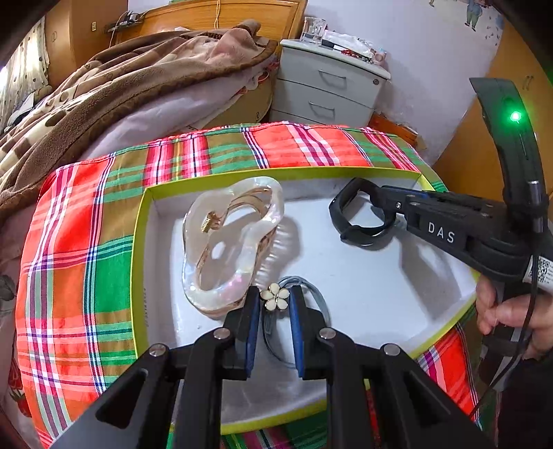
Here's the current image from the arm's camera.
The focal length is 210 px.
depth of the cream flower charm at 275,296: 5 in
